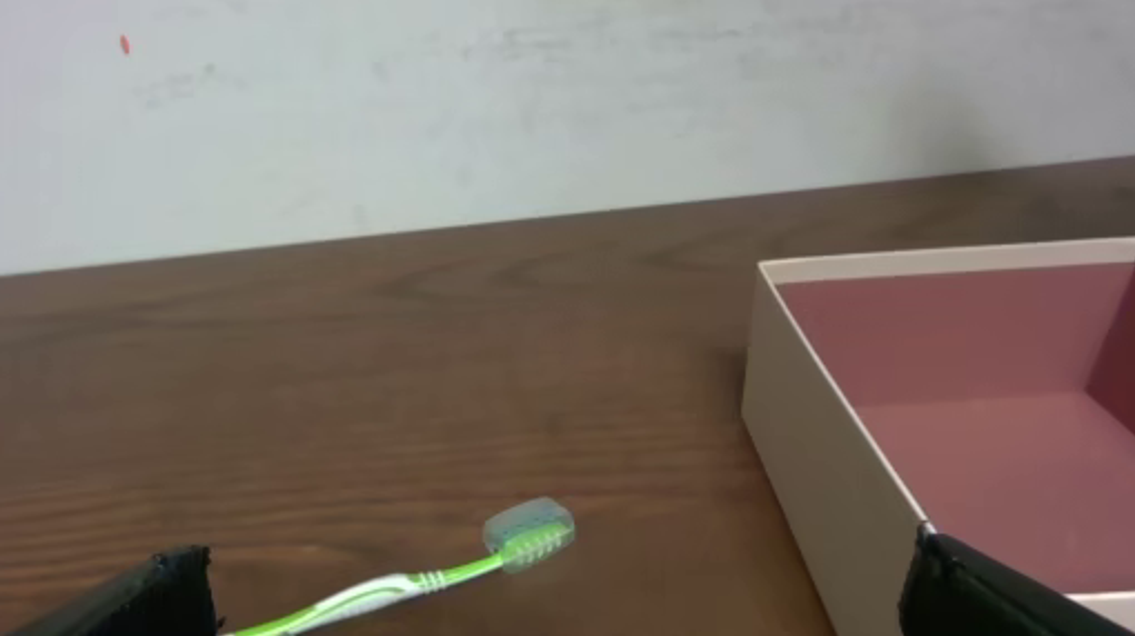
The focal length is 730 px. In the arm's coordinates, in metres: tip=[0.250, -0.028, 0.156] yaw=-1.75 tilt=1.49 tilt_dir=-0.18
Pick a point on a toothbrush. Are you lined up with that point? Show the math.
Toothbrush: at (530, 530)
Spot straight below the gripper: below the picture
Gap right in the picture ≈ -0.011 m
Gap up in the picture ≈ 0.160 m
Picture right, in the arm's axes = (cos(yaw), sin(yaw)) = (cos(-1.75), sin(-1.75)) = (-0.178, -0.984)
Picture up, in the arm's axes = (-sin(yaw), cos(yaw)) = (0.984, -0.178)
Move = gap right · picture right + gap up · picture up = -0.011 · (-0.178, -0.984) + 0.160 · (0.984, -0.178) = (0.159, -0.018) m
Target = tip + move = (0.250, -0.028) + (0.159, -0.018) = (0.409, -0.046) m
Length of the move = √(0.159² + (-0.018)²) = 0.160 m
Lined up (within 0.02 m)? 0.160 ≥ 0.02, so no
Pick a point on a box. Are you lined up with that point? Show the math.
Box: at (995, 396)
Spot straight below the gripper: below the picture
Gap right in the picture ≈ 0.241 m
Gap up in the picture ≈ 0.252 m
Picture right, in the arm's axes = (cos(yaw), sin(yaw)) = (cos(-1.75), sin(-1.75)) = (-0.178, -0.984)
Picture up, in the arm's axes = (-sin(yaw), cos(yaw)) = (0.984, -0.178)
Move = gap right · picture right + gap up · picture up = 0.241 · (-0.178, -0.984) + 0.252 · (0.984, -0.178) = (0.205, -0.282) m
Target = tip + move = (0.250, -0.028) + (0.205, -0.282) = (0.455, -0.310) m
Length of the move = √(0.205² + (-0.282)²) = 0.349 m
Lined up (within 0.02 m)? 0.349 ≥ 0.02, so no
